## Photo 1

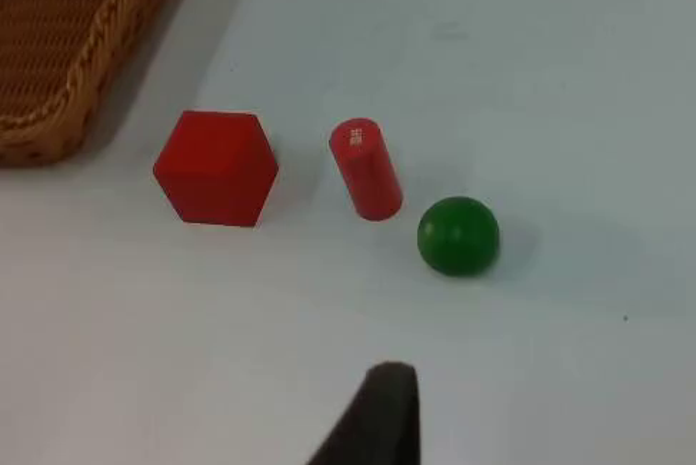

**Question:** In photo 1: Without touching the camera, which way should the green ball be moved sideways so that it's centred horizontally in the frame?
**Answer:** left

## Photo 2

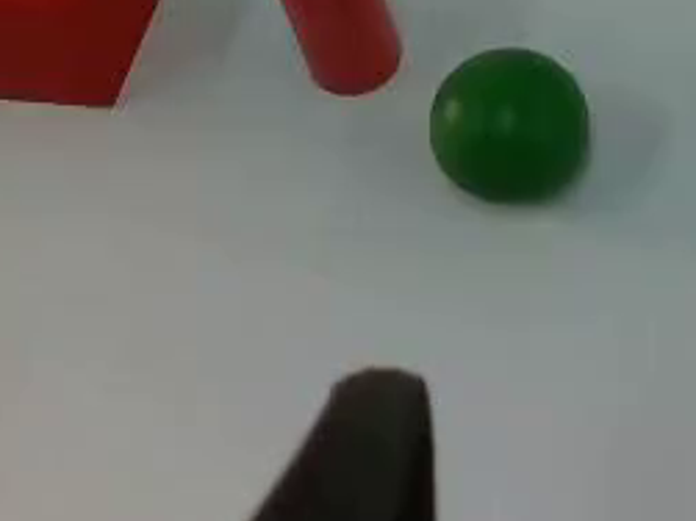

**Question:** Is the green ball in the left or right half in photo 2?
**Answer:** right

